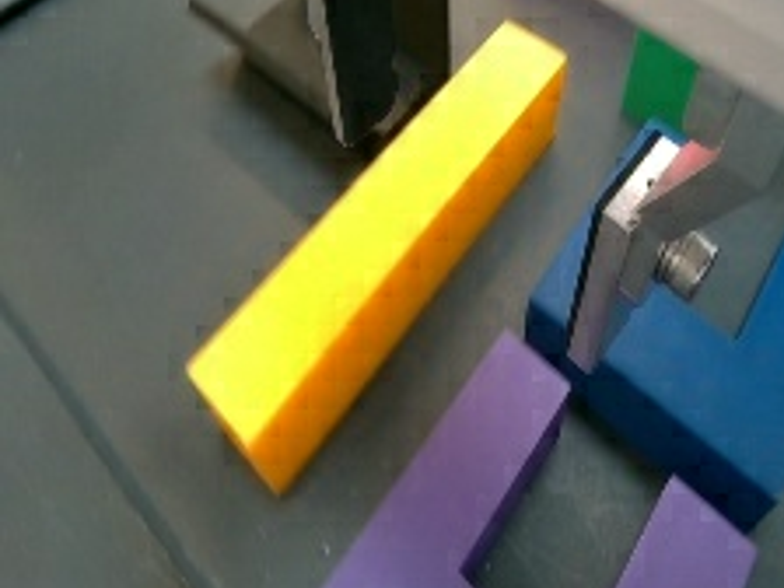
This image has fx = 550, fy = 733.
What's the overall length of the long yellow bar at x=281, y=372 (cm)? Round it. Around 20cm, longest side.
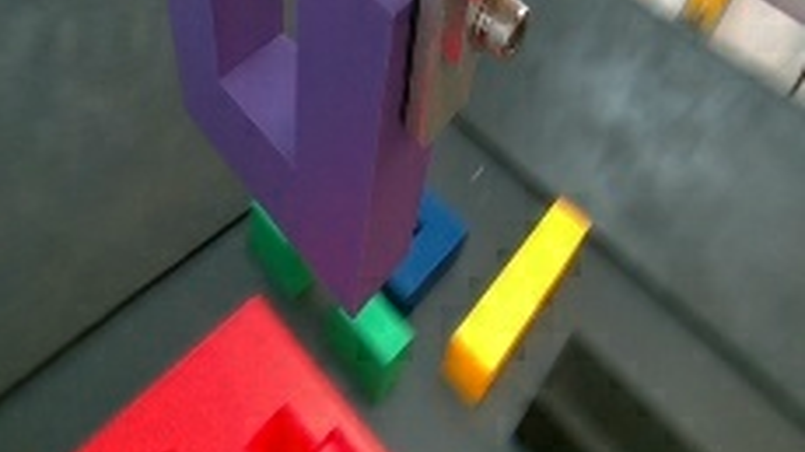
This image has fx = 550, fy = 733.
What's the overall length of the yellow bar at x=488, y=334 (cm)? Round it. Around 21cm, longest side.
